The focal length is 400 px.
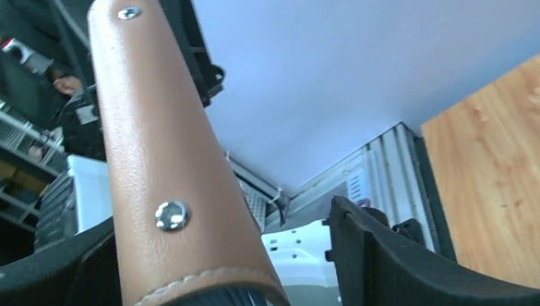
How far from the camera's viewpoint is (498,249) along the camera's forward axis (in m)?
0.455

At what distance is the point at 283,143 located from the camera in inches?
30.34

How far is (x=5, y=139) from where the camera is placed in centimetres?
384.3

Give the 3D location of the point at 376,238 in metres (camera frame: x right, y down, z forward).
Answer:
(0.026, 0.021, 0.100)

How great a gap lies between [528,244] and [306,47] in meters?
0.399

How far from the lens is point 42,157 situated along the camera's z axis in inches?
156.14

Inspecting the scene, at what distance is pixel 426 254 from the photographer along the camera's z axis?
3.58 inches

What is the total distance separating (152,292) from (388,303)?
0.155 ft

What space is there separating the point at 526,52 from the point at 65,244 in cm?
68.0

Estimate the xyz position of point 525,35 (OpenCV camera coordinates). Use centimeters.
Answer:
(37.0, -17.0, 57.8)

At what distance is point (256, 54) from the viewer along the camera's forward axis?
647mm

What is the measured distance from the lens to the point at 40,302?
0.221 feet

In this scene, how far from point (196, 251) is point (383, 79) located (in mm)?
635

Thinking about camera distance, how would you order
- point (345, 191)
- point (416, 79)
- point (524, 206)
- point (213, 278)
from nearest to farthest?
point (213, 278), point (524, 206), point (416, 79), point (345, 191)

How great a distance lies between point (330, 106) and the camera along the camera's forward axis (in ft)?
2.309

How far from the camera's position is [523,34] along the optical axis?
1.894 ft

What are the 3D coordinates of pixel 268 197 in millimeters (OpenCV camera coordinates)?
(-4, 93, 836)

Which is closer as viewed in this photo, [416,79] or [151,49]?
[151,49]

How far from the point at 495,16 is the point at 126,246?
63.6 centimetres

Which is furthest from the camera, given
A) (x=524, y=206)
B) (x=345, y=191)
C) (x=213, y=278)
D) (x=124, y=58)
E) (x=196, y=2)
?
(x=345, y=191)

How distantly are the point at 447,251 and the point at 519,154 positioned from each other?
0.151 metres

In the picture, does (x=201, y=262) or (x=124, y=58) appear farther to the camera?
(x=124, y=58)

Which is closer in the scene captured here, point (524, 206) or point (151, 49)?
point (151, 49)
